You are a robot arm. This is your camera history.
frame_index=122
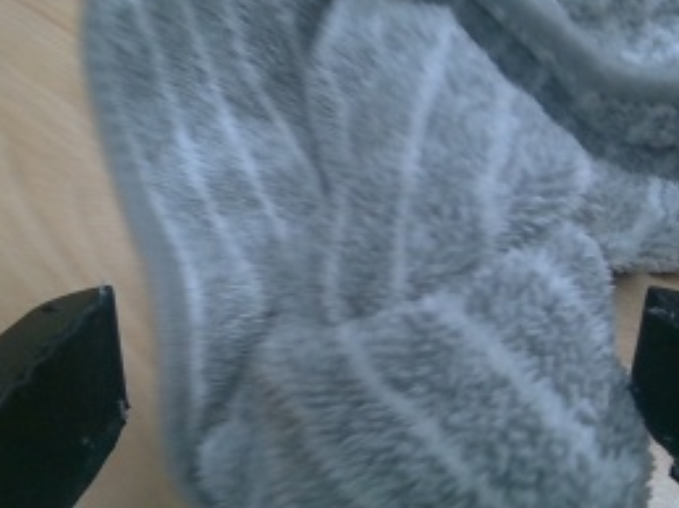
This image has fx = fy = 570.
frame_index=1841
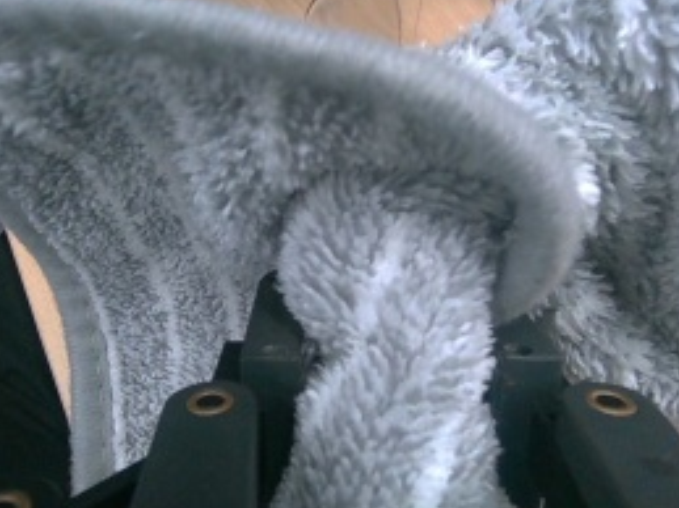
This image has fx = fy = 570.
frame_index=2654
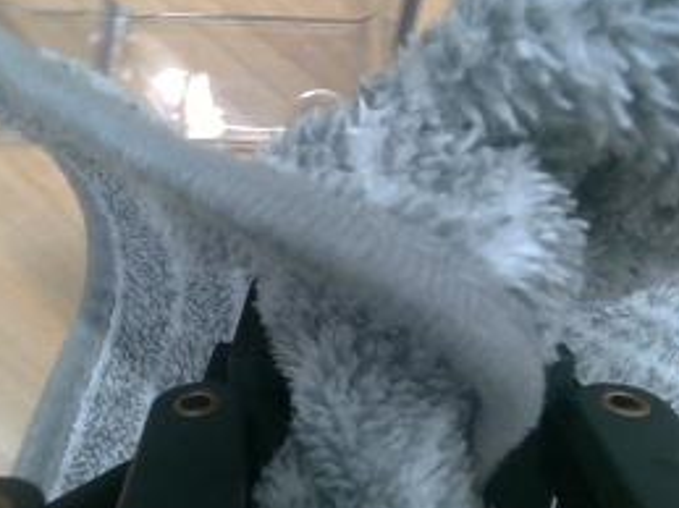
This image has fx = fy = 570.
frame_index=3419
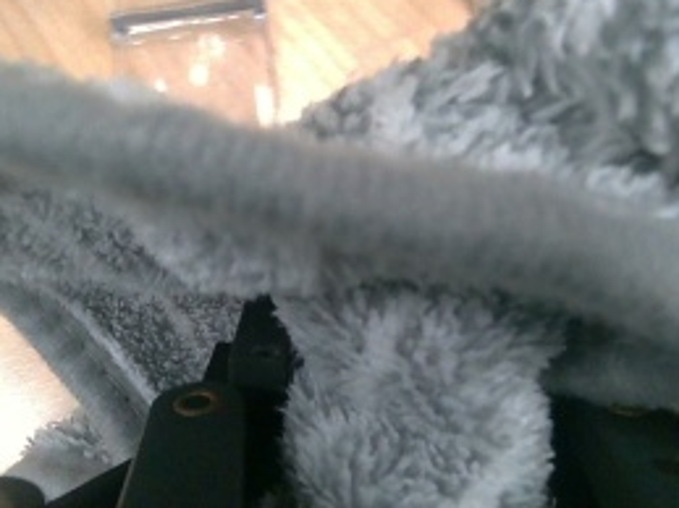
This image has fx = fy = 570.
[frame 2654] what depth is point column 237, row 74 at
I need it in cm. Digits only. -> 16.6
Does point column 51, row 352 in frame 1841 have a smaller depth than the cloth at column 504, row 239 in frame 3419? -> no
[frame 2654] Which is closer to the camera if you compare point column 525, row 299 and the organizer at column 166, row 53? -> point column 525, row 299
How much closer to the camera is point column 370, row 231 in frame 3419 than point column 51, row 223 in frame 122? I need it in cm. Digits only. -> 8.2
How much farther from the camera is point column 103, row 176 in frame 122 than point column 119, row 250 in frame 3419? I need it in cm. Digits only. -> 6.4
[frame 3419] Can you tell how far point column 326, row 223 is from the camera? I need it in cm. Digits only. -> 7.2
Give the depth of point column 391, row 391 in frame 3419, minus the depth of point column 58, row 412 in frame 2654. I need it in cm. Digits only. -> -4.7
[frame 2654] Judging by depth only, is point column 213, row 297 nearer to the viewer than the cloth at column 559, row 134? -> no
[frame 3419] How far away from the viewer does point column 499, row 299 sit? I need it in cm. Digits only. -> 7.2
